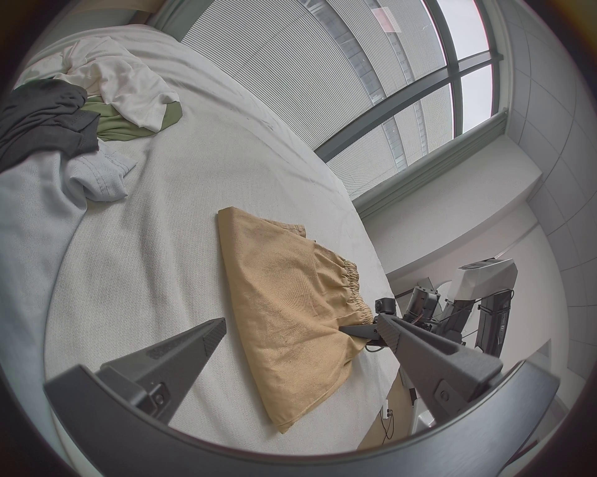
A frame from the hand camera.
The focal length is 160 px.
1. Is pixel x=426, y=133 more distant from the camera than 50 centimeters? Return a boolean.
True
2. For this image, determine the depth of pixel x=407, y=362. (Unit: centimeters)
5.8 centimeters.
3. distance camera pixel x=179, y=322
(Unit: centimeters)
11.2 centimeters.
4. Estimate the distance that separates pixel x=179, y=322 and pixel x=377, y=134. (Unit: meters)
1.662 meters.
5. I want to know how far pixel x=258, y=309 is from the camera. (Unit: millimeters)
149 millimeters.
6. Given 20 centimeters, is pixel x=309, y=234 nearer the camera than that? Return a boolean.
False
